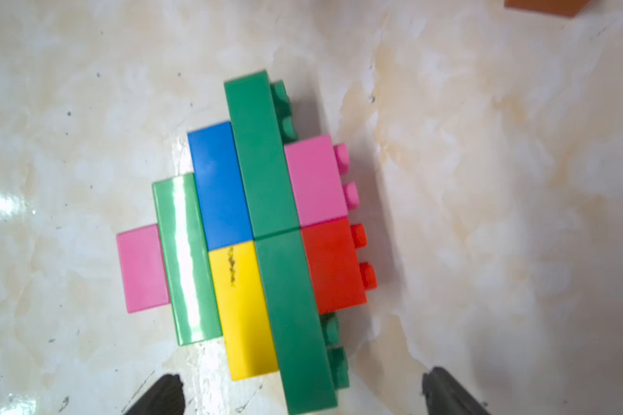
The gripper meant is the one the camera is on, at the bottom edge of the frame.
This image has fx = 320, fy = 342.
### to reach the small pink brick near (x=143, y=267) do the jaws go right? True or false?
False

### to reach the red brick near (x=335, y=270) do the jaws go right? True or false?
True

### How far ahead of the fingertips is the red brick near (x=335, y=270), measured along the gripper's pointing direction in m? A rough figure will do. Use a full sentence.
Ignoring sideways offset, the red brick near (x=335, y=270) is ahead of the fingertips along the gripper's pointing direction by 0.04 metres.

